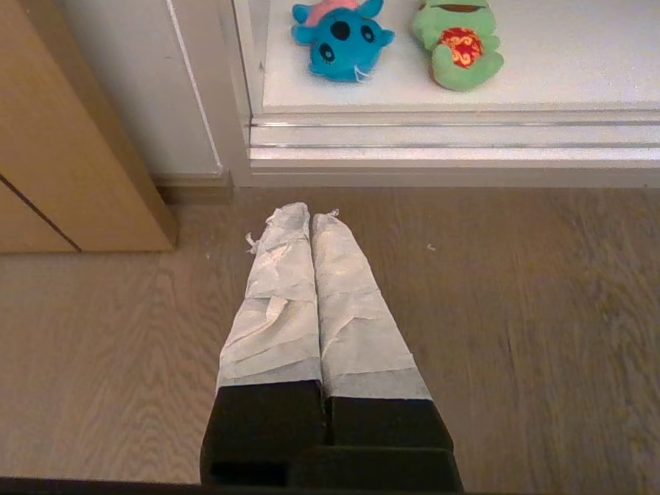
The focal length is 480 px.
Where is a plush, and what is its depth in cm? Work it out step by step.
Position in the image: (339, 31)
Edges: (310, 55), (383, 5)
Size in pixels = √((383 − 310)² + (55 − 5)²) = 88 px
Actual size ≈ 15.5 cm
Depth = focal length × actual size ÷ size in pixels = 480 × 15.5 ÷ 88 = 84.5 cm
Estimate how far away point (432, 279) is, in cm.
76.9
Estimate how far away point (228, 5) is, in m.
0.594
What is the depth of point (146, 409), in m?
0.724
